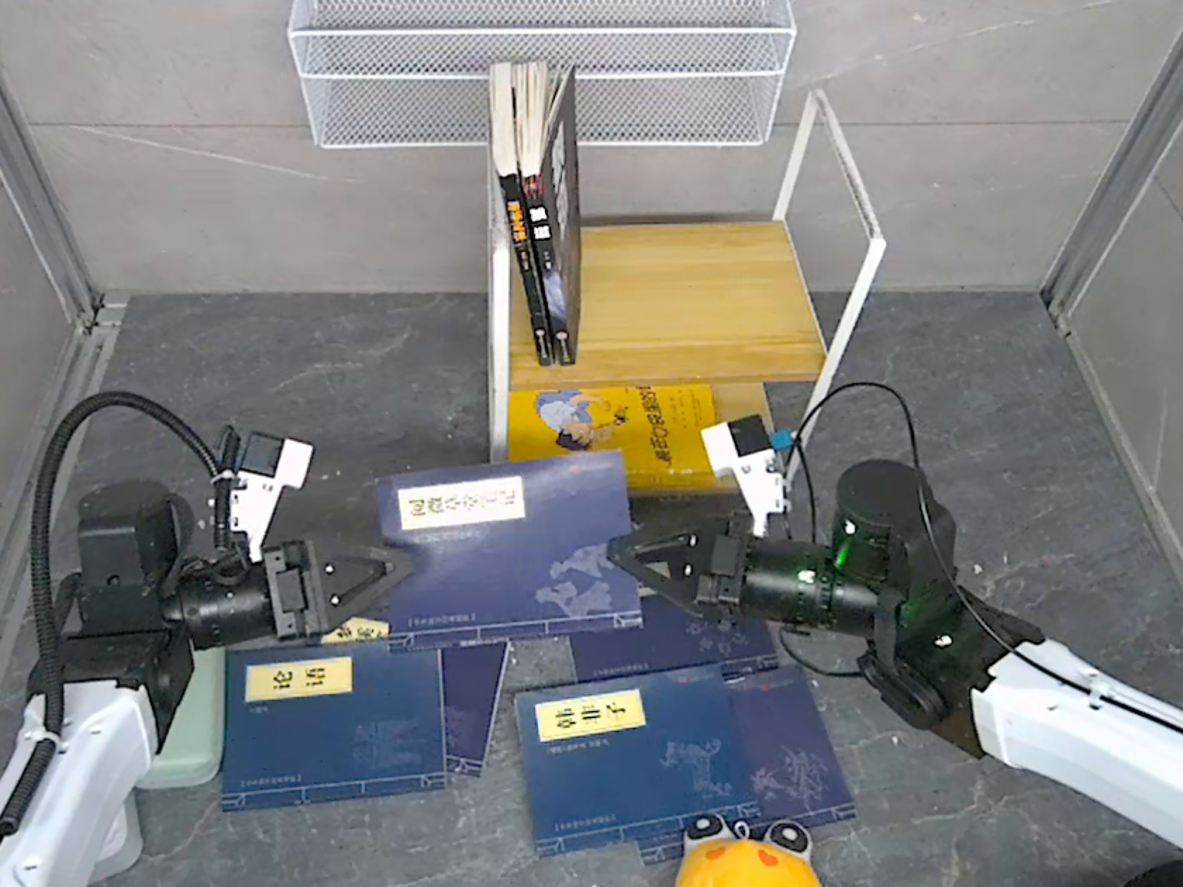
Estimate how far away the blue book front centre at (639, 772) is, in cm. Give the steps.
Physical span ~ 14.2 cm
Edge pixels: (629, 682), (649, 862)
Span in the image = sqrt((649 - 629)**2 + (862 - 682)**2) = 181 px
Focal length ~ 1030 px
Depth = focal length * physical span / span in the image = 1030 * 14.2 / 181 = 80.8 cm
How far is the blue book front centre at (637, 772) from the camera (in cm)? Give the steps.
Physical span ~ 19.2 cm
Edge pixels: (524, 785), (750, 760)
Span in the image = sqrt((750 - 524)**2 + (785 - 760)**2) = 227 px
Depth = focal length * physical span / span in the image = 1030 * 19.2 / 227 = 87.1 cm
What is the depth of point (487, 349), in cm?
85.9
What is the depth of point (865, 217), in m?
0.79
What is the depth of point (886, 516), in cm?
61.7
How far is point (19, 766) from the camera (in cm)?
52.9
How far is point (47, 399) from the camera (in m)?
1.20
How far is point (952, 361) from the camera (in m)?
1.19
